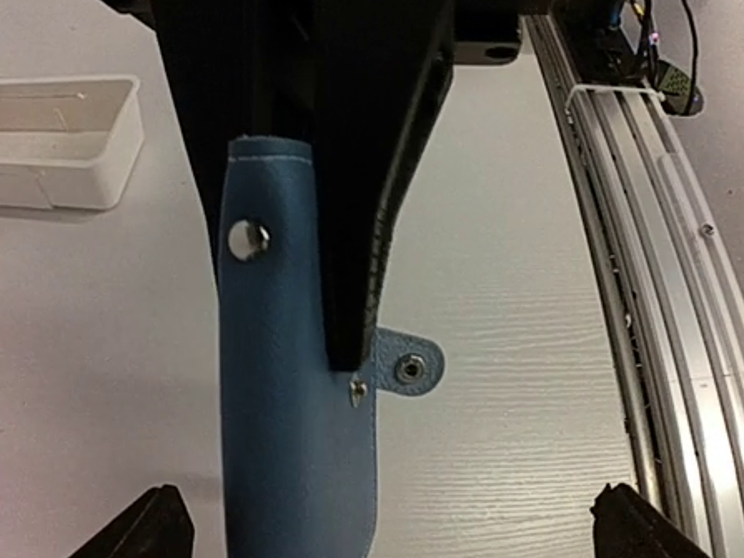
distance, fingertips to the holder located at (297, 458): 2 cm
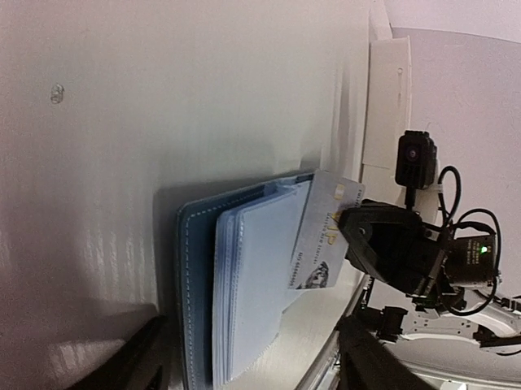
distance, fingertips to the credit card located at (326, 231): 11 cm
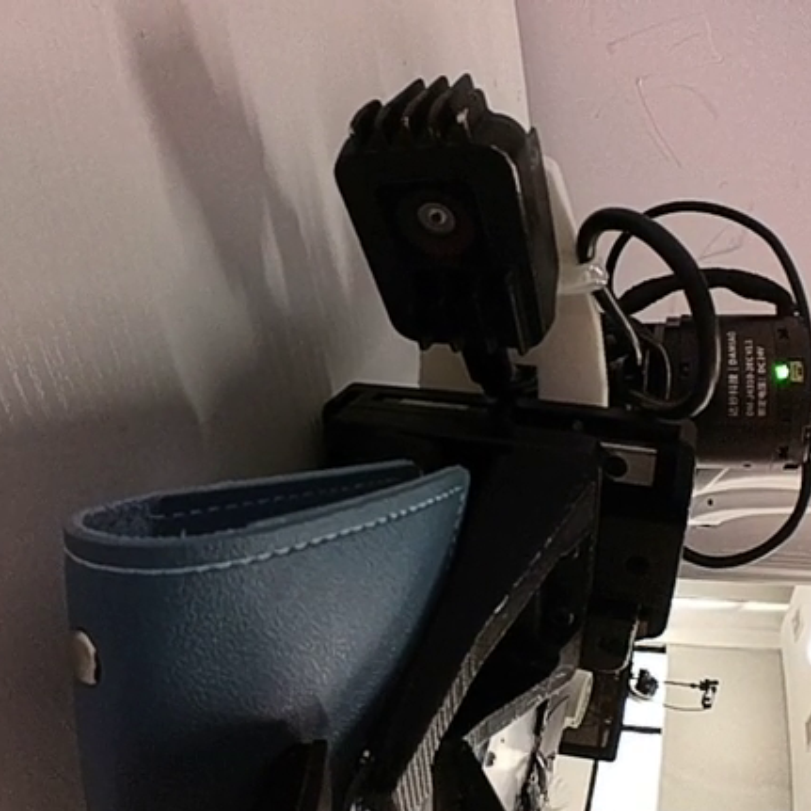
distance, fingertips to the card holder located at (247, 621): 4 cm
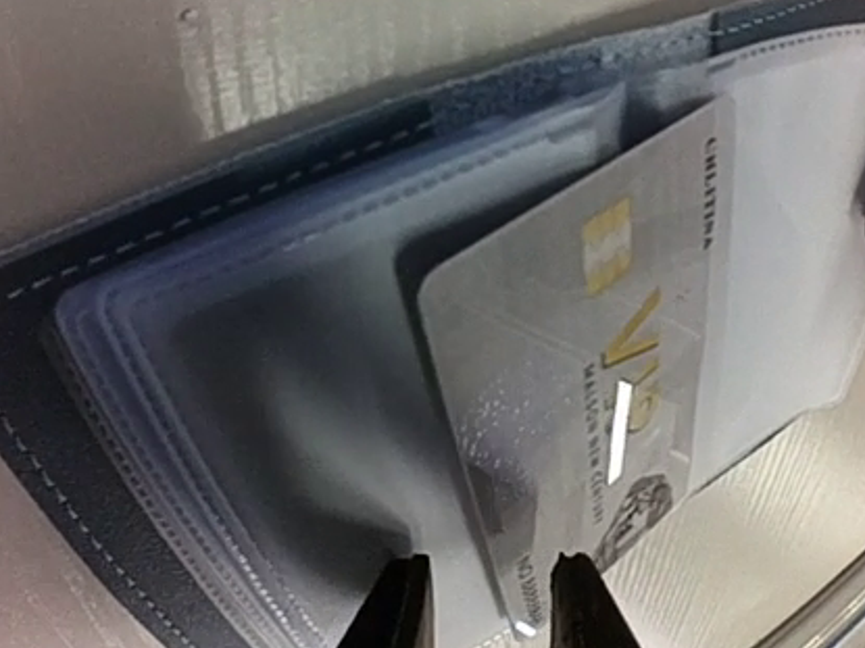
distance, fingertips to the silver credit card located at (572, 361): 4 cm
